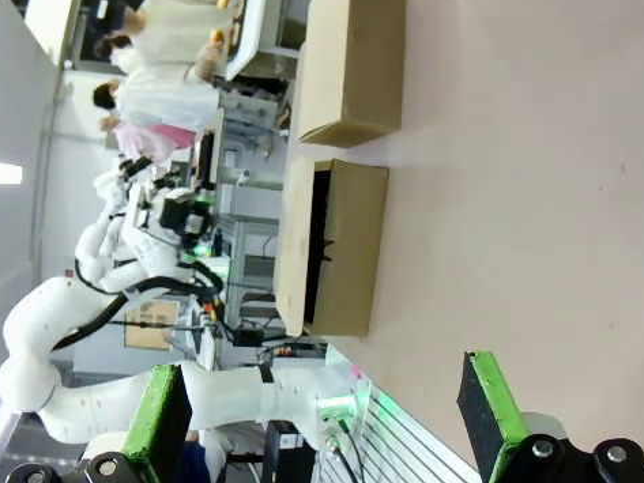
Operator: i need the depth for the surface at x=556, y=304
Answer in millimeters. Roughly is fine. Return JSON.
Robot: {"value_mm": 379}
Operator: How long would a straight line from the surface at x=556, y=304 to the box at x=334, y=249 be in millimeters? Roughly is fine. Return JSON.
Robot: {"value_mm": 334}
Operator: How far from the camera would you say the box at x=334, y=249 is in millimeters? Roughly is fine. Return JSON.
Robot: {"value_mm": 660}
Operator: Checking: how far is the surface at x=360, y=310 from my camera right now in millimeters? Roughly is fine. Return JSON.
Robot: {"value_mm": 685}
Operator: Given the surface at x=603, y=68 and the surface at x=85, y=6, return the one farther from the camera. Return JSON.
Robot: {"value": "surface at x=85, y=6"}
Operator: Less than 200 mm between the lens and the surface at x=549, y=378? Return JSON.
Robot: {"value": false}
